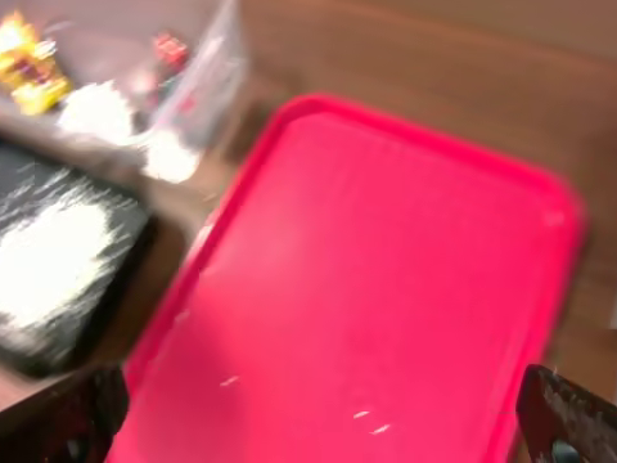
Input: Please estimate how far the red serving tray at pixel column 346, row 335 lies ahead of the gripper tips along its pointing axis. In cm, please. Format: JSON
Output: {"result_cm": 21.7}
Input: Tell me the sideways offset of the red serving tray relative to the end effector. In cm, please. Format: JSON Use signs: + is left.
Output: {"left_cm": -2.2}
